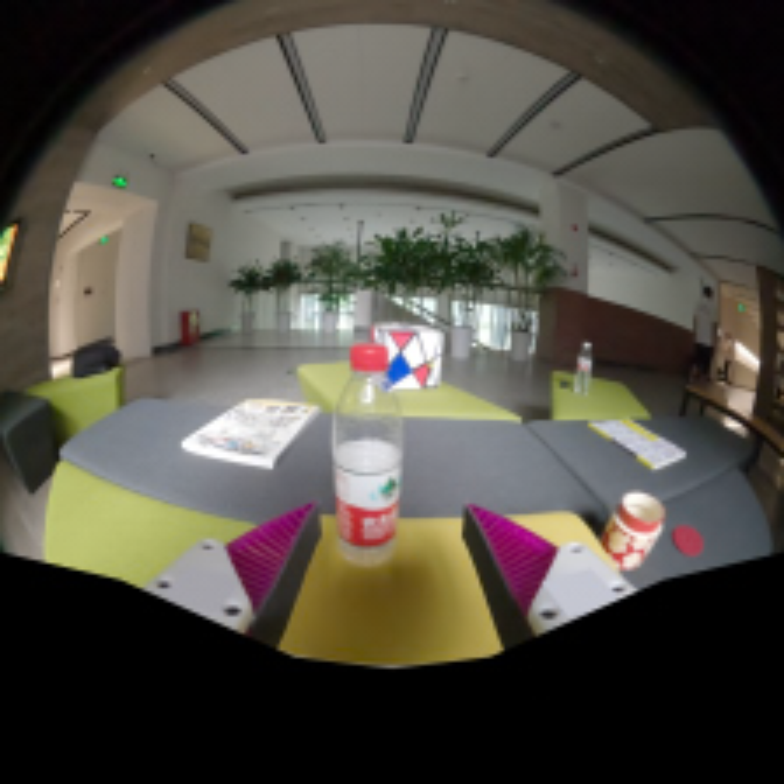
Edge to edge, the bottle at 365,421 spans 58 millimeters.
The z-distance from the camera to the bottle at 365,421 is 250 millimeters.
